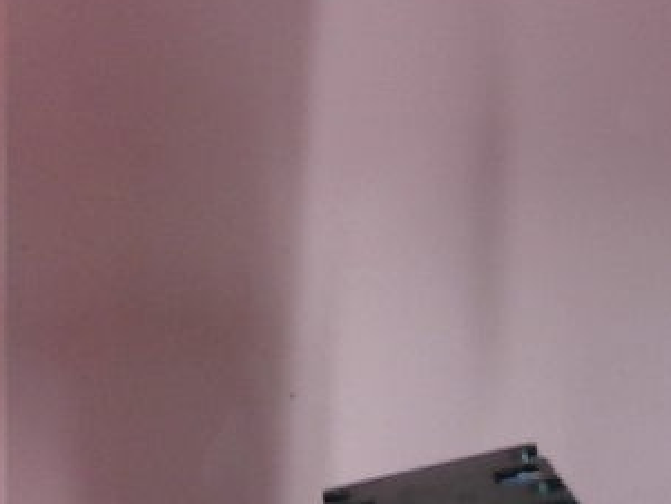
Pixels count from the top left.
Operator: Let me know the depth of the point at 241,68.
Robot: about 204 mm
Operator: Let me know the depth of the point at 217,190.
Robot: about 207 mm
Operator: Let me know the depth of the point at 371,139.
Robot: about 206 mm
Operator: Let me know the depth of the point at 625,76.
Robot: about 204 mm
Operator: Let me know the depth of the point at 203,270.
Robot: about 209 mm
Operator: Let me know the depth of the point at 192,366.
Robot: about 211 mm
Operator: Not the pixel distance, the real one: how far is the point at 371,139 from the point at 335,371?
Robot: about 47 mm
